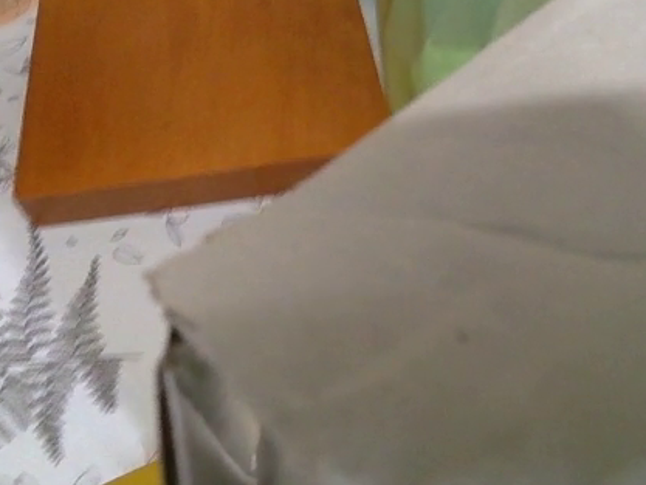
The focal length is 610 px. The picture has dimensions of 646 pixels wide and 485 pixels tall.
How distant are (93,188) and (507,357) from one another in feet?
0.417

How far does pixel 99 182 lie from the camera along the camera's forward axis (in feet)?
0.592

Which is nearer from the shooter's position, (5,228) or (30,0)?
(5,228)

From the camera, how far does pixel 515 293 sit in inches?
6.41

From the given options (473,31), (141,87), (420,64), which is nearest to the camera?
(473,31)

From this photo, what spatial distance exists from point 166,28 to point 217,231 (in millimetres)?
83

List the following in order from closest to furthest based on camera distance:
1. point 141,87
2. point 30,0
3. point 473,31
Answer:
1. point 473,31
2. point 141,87
3. point 30,0

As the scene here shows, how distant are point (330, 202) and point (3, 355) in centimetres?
10.8

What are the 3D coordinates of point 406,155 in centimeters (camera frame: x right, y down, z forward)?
(2.5, -2.6, 18.3)

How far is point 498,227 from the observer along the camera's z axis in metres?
0.172

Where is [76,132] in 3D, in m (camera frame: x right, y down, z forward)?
(-0.080, -0.036, 0.189)

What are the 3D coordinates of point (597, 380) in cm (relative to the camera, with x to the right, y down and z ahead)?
(6.6, 3.3, 15.3)

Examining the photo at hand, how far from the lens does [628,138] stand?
180 millimetres

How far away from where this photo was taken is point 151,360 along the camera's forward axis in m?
0.171

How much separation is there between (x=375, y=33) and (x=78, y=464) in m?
0.174

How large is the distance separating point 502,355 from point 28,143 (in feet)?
0.512

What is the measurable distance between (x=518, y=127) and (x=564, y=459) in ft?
0.304

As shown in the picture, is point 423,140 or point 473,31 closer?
point 473,31

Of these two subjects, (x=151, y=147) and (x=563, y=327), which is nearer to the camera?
(x=563, y=327)

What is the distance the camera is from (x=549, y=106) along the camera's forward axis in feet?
0.610

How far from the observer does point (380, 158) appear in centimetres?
18.3

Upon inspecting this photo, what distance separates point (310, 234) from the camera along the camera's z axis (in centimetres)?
17.7

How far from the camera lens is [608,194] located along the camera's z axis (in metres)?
0.174
